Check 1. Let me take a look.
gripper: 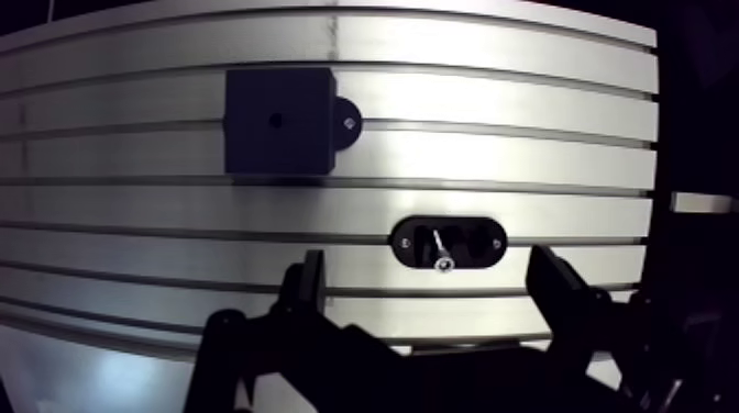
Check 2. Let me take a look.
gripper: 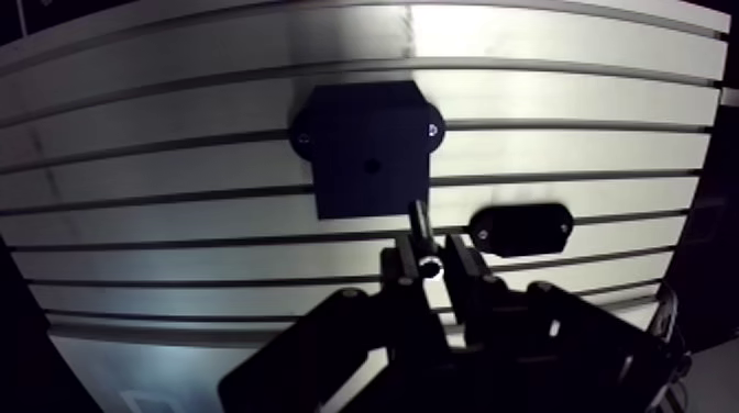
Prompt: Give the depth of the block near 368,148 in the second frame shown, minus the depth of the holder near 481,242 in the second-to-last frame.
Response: -8.7 cm

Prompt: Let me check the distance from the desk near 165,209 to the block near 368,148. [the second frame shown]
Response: 21.0 cm

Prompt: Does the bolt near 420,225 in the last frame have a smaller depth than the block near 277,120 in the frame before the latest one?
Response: yes

